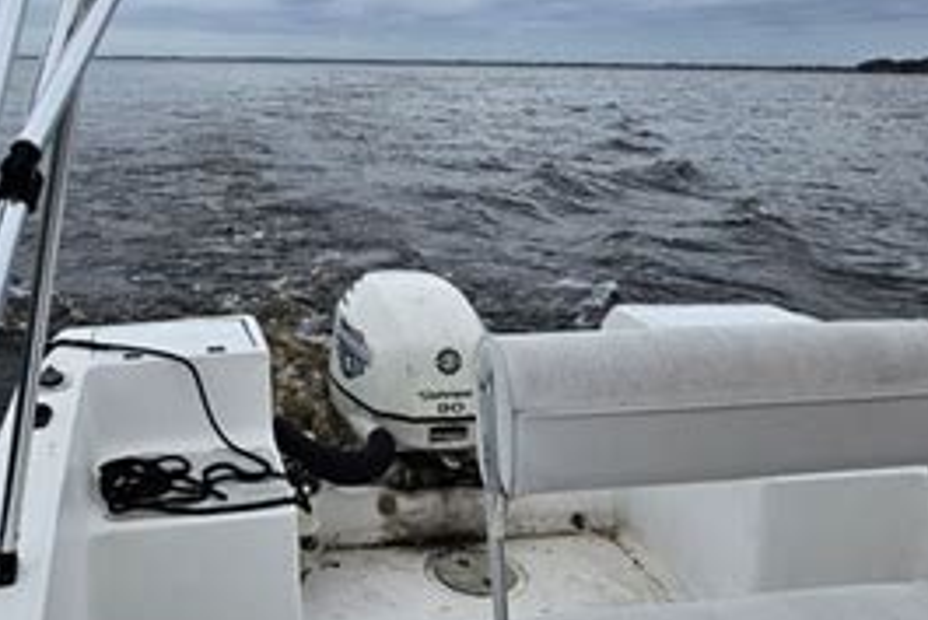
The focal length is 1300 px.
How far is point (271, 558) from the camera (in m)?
2.551
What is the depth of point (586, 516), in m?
3.290
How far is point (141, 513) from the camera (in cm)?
255.1
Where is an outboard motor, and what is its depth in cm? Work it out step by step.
Position in the image: (407, 362)
Edge pixels: (386, 271), (432, 457)
Apparent size = sqrt((432 - 386)^2 + (457 - 271)^2) = 192 px
True size: about 51.1 cm
Depth = focal length * true size / apparent size = 1300 * 51.1 / 192 = 346.0 cm
